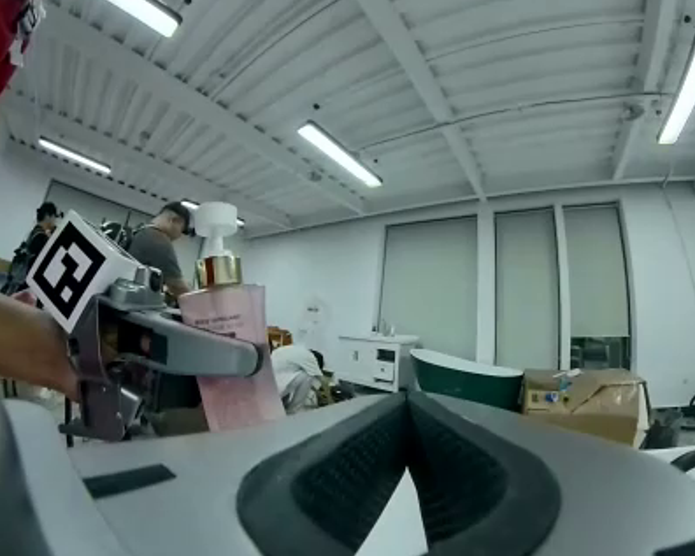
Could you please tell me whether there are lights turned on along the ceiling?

Yes, several lights are glowing on the ceiling.

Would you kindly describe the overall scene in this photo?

The photo shows a bright indoor room with a white beamed ceiling, long strip lights and tall windows covered by blinds. In the foreground, a gripper with a black-and-white square marker is next to a pink pump bottle. A few people, a white cabinet, a green tub and a cardboard box can be seen further back.

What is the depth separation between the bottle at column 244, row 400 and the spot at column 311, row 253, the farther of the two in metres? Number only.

5.04

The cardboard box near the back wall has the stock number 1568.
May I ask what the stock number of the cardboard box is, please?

The stock number of the cardboard box is 1568.

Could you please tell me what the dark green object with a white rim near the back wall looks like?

A bathtub

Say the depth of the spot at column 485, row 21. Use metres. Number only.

1.15

